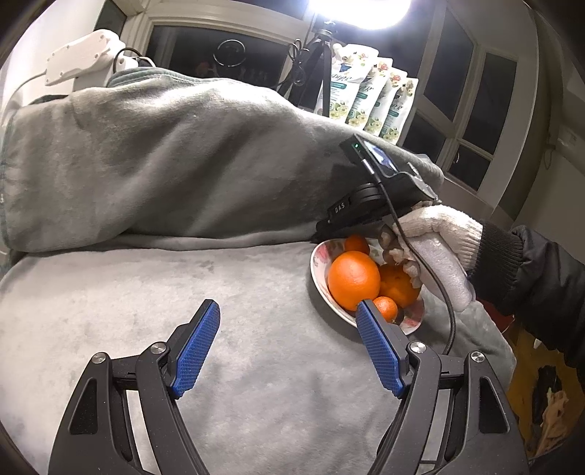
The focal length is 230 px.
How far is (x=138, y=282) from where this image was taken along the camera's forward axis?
0.21 m

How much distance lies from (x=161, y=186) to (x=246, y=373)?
0.21 m

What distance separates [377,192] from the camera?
20.8 centimetres

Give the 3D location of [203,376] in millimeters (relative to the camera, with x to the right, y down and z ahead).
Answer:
(-72, 114, 158)

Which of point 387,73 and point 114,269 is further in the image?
point 387,73

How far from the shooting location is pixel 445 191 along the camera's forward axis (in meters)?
0.50

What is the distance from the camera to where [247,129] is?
0.754ft

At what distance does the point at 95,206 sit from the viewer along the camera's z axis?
18.3cm

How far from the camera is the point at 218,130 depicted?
21.2 cm

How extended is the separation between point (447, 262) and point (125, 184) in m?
0.34

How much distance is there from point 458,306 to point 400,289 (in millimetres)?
85

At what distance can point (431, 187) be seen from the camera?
1.435 feet

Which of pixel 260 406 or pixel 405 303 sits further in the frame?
pixel 405 303

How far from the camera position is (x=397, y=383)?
63mm

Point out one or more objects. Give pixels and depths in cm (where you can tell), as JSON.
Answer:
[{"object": "tripod", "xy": [314, 59], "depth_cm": 28.6}, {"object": "plate", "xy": [319, 267], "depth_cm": 28.5}, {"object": "small mandarin", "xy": [385, 308]}, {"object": "soft grey blanket", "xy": [164, 311], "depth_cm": 19.4}, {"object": "white glove", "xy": [437, 228], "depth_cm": 18.5}]

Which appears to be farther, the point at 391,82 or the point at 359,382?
the point at 391,82

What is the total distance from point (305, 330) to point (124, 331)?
0.19 metres

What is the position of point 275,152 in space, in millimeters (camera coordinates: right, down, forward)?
(-16, -110, 256)
